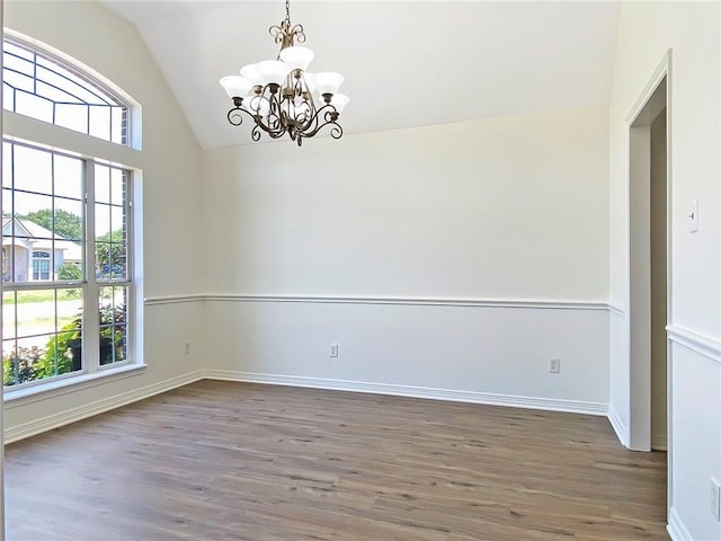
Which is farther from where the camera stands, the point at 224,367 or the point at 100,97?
the point at 224,367

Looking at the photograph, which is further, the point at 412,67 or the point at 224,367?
the point at 224,367

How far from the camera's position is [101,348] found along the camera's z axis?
4.11 m

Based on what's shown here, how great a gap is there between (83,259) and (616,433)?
4345mm

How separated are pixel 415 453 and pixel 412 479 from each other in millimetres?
366

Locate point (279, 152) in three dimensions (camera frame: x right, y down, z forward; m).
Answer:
(-0.82, -1.20, 4.79)

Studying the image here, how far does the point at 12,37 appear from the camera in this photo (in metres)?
3.32

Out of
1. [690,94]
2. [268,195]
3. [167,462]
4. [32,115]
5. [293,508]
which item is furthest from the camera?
[268,195]

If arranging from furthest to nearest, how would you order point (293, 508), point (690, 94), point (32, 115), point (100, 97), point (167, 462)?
point (100, 97) → point (32, 115) → point (167, 462) → point (293, 508) → point (690, 94)

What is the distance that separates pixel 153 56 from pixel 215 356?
10.0ft

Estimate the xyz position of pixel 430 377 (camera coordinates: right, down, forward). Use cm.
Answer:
(64, 97, 427)

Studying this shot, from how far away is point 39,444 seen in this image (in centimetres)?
318

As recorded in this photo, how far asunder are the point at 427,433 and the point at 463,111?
8.85 feet

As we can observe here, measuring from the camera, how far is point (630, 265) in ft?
9.96

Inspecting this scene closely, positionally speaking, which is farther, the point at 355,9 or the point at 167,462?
the point at 355,9

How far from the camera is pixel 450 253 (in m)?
4.21

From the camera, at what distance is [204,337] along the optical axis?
5.14m

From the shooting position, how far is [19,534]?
2133mm

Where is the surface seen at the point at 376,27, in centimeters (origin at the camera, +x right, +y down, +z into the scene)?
(13, -193, 373)

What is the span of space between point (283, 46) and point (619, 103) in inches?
94.7

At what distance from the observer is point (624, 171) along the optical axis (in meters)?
3.19

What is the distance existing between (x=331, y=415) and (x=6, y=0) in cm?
377

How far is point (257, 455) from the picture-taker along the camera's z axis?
3002 millimetres
